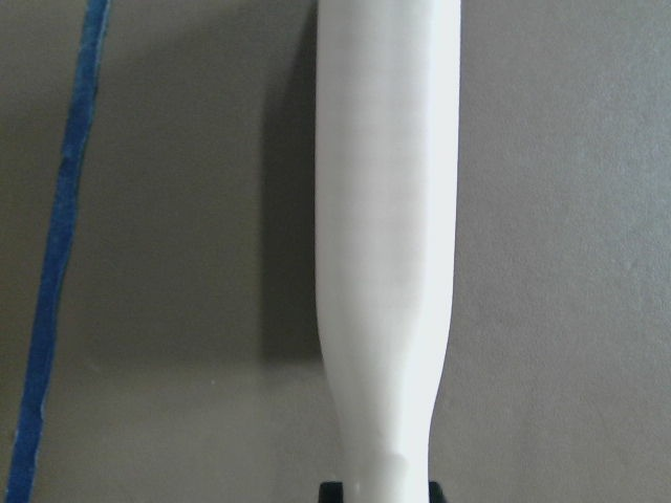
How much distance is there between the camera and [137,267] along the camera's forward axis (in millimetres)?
193

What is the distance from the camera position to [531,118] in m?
0.193

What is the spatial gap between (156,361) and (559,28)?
208mm

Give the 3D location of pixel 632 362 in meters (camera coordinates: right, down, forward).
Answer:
(0.120, 0.046, 0.196)

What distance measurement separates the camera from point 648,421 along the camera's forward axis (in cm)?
19.7

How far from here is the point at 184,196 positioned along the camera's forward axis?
193mm

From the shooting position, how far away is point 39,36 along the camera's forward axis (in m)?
0.190

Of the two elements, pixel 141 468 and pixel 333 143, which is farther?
pixel 141 468

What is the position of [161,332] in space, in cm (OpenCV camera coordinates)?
(-7.0, 3.3, 19.4)

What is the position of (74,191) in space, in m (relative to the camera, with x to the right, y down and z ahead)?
(-0.104, -0.023, 0.192)

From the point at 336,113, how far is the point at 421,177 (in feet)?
0.092

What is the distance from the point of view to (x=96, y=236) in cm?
19.3

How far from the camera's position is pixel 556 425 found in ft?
0.644

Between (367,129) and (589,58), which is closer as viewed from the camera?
(367,129)

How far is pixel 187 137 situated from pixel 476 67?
0.118 metres

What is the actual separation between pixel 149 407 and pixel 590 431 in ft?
0.586

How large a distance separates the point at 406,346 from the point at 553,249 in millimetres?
106

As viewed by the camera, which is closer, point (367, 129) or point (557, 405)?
point (367, 129)

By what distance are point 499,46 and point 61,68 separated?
174mm

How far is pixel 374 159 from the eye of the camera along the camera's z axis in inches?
4.81

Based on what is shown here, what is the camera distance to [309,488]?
0.195 metres
